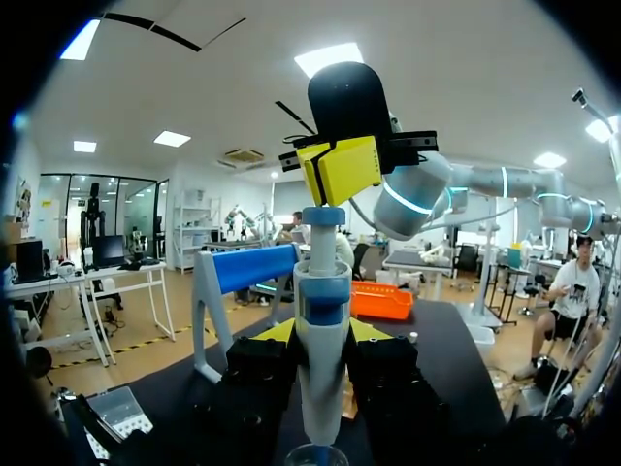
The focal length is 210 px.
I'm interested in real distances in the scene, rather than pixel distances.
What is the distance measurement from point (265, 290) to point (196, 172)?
3.54 m

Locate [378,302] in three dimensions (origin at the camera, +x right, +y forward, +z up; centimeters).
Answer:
(20.6, 69.4, -21.1)

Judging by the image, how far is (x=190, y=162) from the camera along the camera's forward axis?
13.031 feet

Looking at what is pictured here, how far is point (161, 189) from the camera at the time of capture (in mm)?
4318

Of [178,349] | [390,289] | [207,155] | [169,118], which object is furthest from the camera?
[207,155]

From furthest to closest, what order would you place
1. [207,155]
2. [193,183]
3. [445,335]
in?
1. [193,183]
2. [207,155]
3. [445,335]

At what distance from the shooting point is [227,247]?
2.98 meters

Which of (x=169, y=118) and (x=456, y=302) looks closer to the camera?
(x=169, y=118)

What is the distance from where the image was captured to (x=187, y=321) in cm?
183.7

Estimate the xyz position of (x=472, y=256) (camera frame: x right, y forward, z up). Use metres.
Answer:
(2.946, 3.234, -0.266)

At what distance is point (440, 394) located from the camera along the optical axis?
0.921 feet

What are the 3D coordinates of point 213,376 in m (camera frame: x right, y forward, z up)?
(-0.217, 0.313, -0.271)

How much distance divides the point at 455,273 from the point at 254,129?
518.2 cm

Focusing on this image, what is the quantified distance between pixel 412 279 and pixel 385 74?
2852 mm

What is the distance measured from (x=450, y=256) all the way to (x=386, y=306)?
4267 millimetres

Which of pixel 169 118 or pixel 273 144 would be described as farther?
pixel 273 144

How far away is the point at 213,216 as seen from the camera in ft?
15.55

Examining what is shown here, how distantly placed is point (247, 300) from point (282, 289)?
2.39 meters

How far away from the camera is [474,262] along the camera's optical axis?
3.11m

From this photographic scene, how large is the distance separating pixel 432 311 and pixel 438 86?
2.24 m

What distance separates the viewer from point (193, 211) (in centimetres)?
418.0

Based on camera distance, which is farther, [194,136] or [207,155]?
[207,155]

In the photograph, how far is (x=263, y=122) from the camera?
2634 millimetres
